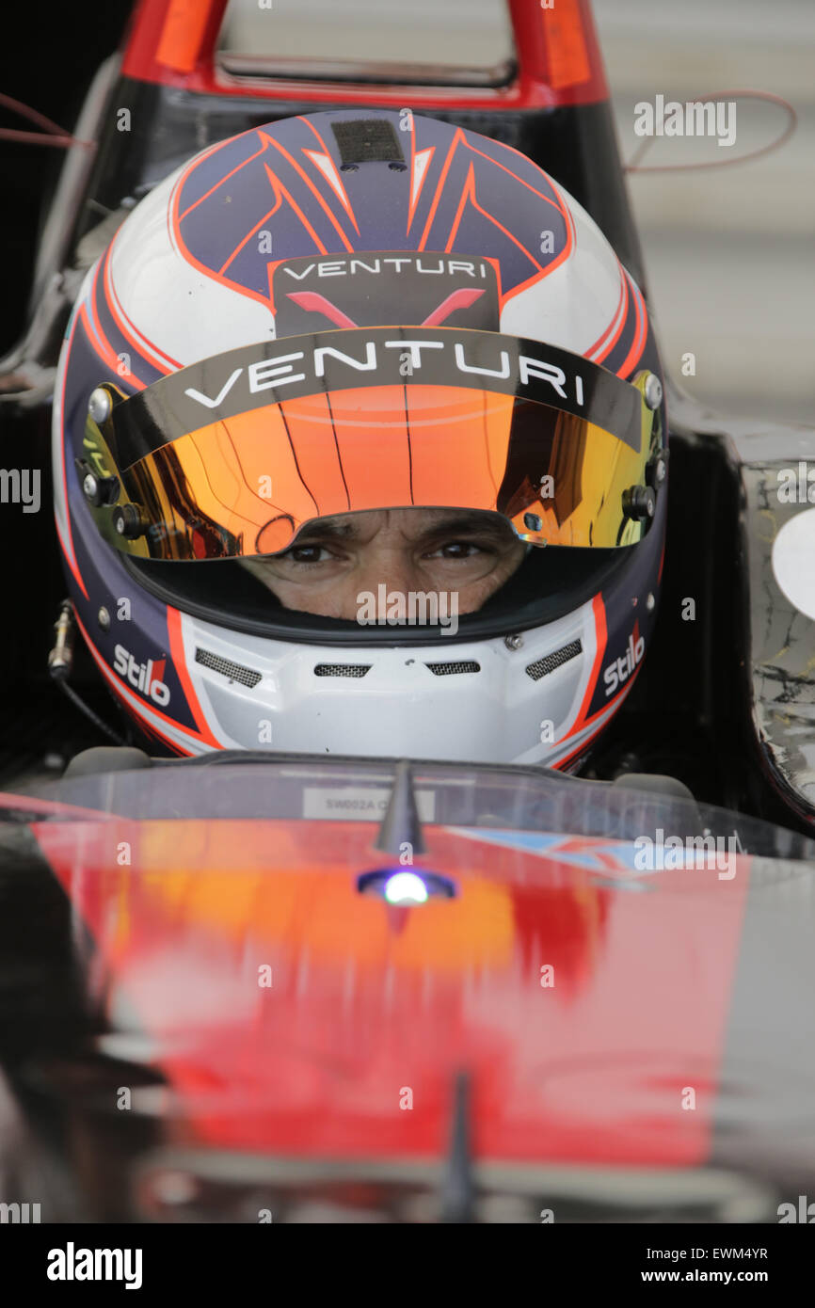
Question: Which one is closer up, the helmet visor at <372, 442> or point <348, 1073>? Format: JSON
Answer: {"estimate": "point <348, 1073>"}

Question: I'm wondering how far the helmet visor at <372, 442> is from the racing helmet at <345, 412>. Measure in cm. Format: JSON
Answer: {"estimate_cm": 1.6}

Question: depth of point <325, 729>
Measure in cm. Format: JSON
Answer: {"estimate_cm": 91.5}

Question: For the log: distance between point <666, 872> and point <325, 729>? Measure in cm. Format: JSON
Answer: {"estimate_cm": 19.4}

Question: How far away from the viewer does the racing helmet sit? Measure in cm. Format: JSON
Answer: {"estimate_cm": 89.5}

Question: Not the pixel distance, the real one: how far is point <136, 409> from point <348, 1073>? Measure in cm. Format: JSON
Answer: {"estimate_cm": 37.0}

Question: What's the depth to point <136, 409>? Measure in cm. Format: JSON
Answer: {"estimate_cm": 92.5}

